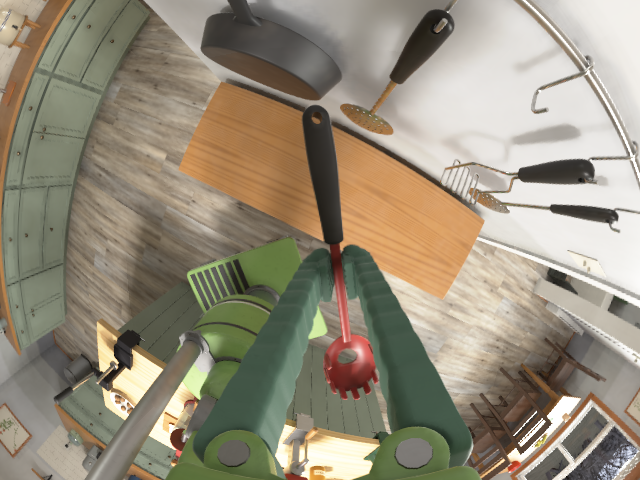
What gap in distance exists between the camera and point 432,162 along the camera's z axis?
586 mm

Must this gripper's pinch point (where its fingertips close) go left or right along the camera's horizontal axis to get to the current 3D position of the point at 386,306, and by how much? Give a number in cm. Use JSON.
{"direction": "right", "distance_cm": 1.8}

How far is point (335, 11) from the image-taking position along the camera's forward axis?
208mm

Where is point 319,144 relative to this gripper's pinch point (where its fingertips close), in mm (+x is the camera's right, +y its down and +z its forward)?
(-17, -106, -38)

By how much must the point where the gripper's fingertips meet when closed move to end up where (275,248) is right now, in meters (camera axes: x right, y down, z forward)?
(-0.213, 0.010, 0.843)

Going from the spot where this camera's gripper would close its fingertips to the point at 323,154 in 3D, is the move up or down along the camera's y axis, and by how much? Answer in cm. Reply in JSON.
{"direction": "up", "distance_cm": 9.8}

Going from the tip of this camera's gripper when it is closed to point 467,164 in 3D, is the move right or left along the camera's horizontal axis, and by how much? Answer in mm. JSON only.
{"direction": "right", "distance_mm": 200}

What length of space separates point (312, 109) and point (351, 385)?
0.301 meters

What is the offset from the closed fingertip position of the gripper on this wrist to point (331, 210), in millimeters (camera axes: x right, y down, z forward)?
(-7, -52, -24)

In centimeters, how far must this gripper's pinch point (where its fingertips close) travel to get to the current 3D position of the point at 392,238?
53.0

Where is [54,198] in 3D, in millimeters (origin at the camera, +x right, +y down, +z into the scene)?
(-2231, -349, 1183)

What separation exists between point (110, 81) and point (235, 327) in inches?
93.62

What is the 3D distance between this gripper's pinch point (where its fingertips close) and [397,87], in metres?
0.310

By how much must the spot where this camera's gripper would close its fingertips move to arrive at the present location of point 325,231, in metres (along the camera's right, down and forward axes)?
(-0.012, -0.035, -0.018)

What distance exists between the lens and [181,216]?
5.081ft

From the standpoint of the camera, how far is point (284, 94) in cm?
61.6

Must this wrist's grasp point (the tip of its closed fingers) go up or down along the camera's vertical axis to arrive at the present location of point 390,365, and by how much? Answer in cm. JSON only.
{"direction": "down", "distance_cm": 1.9}

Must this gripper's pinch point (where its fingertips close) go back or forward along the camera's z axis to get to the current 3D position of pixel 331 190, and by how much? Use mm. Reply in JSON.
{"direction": "back", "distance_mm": 28}

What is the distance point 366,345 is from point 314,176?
189 mm

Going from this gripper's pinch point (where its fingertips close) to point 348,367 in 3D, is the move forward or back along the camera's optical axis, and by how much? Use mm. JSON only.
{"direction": "forward", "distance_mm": 40}
